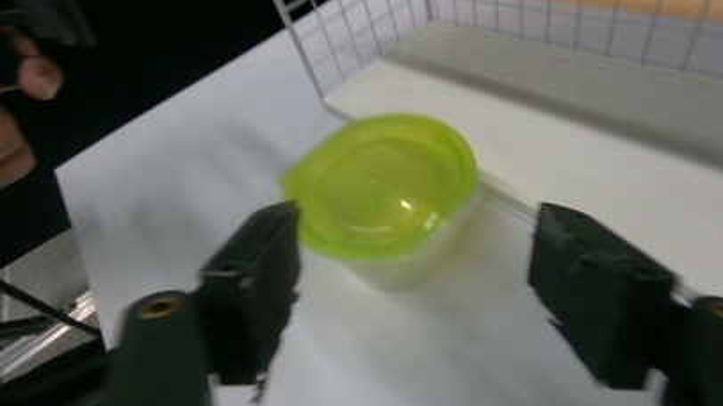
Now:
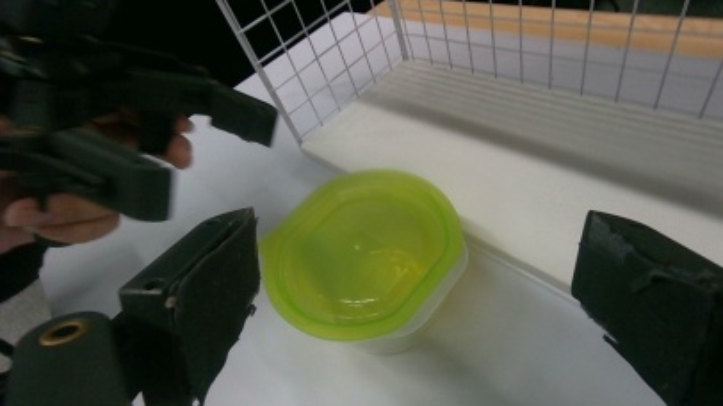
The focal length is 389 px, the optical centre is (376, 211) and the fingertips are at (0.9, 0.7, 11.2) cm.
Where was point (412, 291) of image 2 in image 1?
[422, 223]
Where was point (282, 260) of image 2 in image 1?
[301, 191]
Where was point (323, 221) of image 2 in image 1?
[343, 158]
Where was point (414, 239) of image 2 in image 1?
[428, 178]
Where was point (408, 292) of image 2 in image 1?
[418, 224]
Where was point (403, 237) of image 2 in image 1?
[418, 176]
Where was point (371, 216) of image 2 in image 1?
[389, 156]
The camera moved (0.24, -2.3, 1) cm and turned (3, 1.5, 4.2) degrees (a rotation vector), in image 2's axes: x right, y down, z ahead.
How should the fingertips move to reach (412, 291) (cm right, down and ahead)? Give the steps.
Match in image 1: (422, 223)
Lens distortion: small
Without the rotation = (422, 223) rotated by (-3, -1.5, -4.2) degrees = (413, 240)
Disparity in y = 240 − 291 = -51 px
Pixels from centre = 240 − 211 = 29 px
Depth = (focal length × move down − pixels from centre × move ahead) ÷ disparity = (389 × (-2.3) − 29 × 1) ÷ (-51) = (-894.7 − 29) ÷ (-51) = -923.7 ÷ (-51) = 18.1 cm
Right of the camera = (x − centre x) × depth ÷ focal length = (412 − 376) × 18.1 ÷ 389 = 1.7 cm
Down from the camera = (y − centre y) × depth ÷ focal length = (291 − 211) × 18.1 ÷ 389 = 3.7 cm
Offset = (right, down, depth) − fingertips = (1.7, 3.7, 18.1) − (0.9, 0.7, 11.2) = (0.8, 3.0, 6.9) cm
Between the fingers? no
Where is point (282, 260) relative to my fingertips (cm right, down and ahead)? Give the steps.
Match in image 1: (301, 191)
Lens distortion: small
Without the rotation = (301, 191) rotated by (-3, -1.5, -4.2) degrees = (290, 217)
Disparity in y = 217 − 260 = -43 px
Pixels from centre = 217 − 211 = 6 px
Depth = (focal length × move down − pixels from centre × move ahead) ÷ disparity = (389 × (-2.3) − 6 × 1) ÷ (-43) = (-894.7 − 6) ÷ (-43) = -900.7 ÷ (-43) = 20.9 cm
Right of the camera = (x − centre x) × depth ÷ focal length = (282 − 376) × 20.9 ÷ 389 = -5.1 cm
Down from the camera = (y − centre y) × depth ÷ focal length = (260 − 211) × 20.9 ÷ 389 = 2.6 cm
Offset = (right, down, depth) − fingertips = (-5.1, 2.6, 20.9) − (0.9, 0.7, 11.2) = (-6.0, 1.9, 9.7) cm
Between the fingers? no
